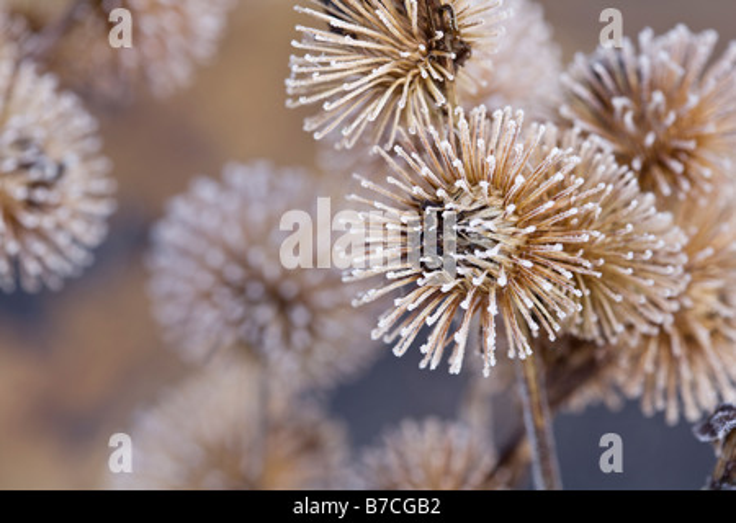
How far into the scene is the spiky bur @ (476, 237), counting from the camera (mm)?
Roughly 105 mm from the viewpoint.
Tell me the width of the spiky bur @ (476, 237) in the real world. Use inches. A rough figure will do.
I'd estimate 1 in.
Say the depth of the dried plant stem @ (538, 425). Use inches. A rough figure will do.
It's roughly 5 in from the lens.
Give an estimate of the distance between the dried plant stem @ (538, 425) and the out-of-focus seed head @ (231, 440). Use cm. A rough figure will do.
About 6 cm.
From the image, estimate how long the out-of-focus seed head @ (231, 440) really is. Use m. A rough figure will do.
About 0.03 m.
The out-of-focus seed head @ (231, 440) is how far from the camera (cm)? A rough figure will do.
It's 16 cm away.
